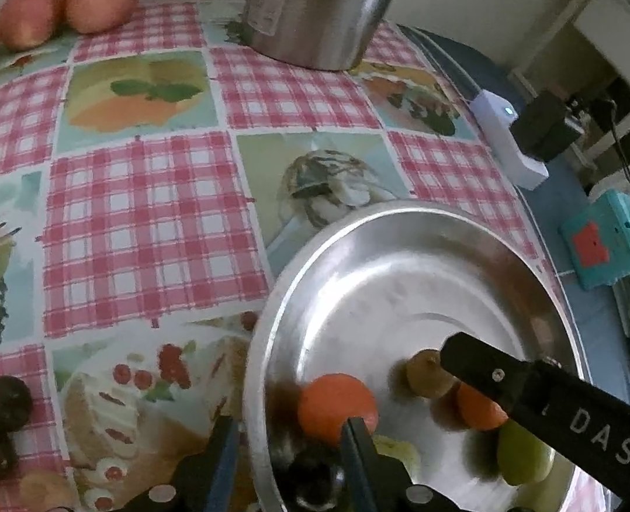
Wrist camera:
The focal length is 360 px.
**Are the camera and the point at (11, 217) less than 10 centimetres apart?**
no

**Find a small brown fruit. Give the pixel, then the depth in cm.**
(45, 490), 9.3 centimetres

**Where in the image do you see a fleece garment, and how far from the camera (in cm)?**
This photo doesn't show any fleece garment.

**So is the point at (310, 324) further from the camera than 40 centimetres, would you say?**
no

**At which pixel can you see a dark round fruit, and how far away, in cm?**
(312, 484), 12.3 centimetres

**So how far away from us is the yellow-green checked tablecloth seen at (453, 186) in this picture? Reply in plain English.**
This photo doesn't show any yellow-green checked tablecloth.

